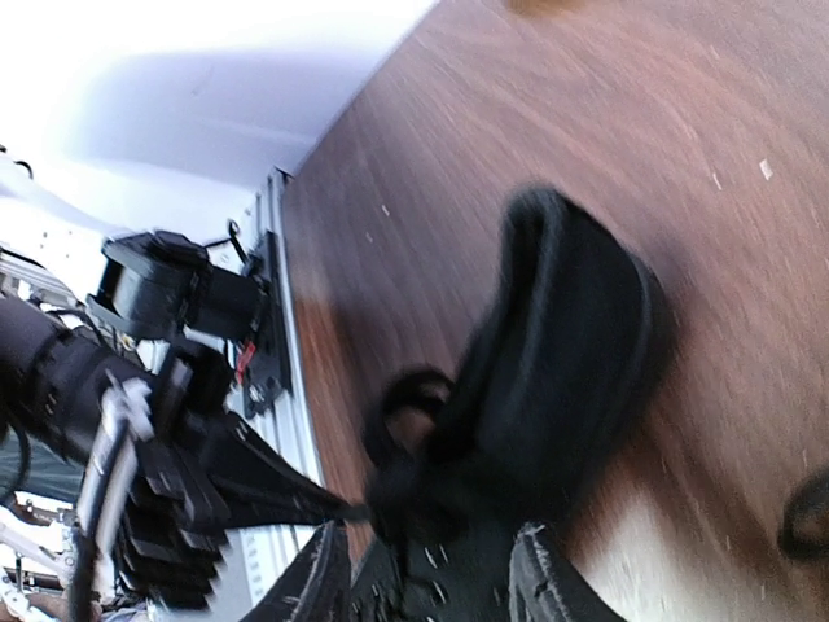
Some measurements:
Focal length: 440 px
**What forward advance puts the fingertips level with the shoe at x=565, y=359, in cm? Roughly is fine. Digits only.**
4

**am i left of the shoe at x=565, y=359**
yes

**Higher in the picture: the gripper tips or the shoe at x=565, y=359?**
the shoe at x=565, y=359

